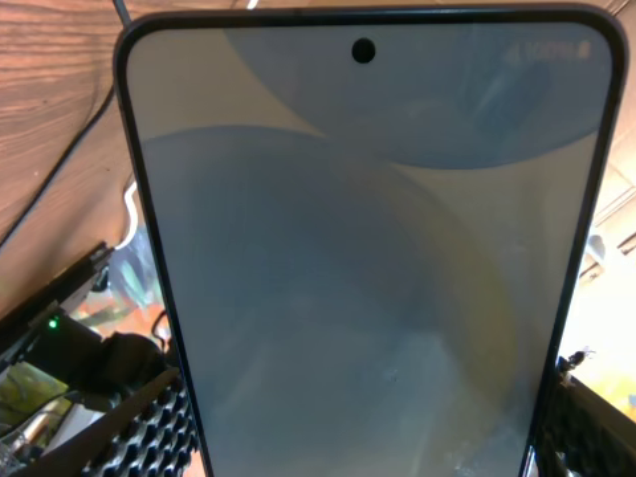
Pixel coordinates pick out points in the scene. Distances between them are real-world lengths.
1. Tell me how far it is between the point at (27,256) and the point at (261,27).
0.446 metres.
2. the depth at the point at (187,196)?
0.073 metres.
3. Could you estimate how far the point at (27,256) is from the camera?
0.419 metres.
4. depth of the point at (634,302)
0.974 metres.
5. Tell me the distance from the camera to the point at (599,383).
1.105 metres.
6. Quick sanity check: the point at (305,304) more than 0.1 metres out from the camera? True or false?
False.
